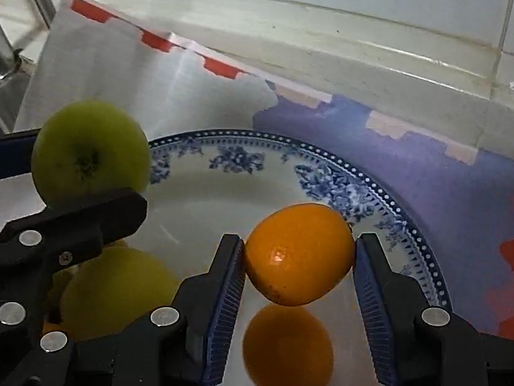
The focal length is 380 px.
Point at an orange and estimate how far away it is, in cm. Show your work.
Position in the image: (298, 253)
Edges: (255, 286), (343, 219)
Apparent size = √((343 − 255)² + (286 − 219)²) = 111 px
True size ≈ 3.3 cm
Distance = focal length × true size / apparent size = 380 × 3.3 / 111 = 11.3 cm
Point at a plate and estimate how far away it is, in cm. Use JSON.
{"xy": [216, 184], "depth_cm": 19.2}
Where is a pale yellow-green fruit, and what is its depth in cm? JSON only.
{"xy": [115, 287], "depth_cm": 11.8}
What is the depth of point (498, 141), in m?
0.18
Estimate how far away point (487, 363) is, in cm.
6.2
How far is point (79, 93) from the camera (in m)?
0.20
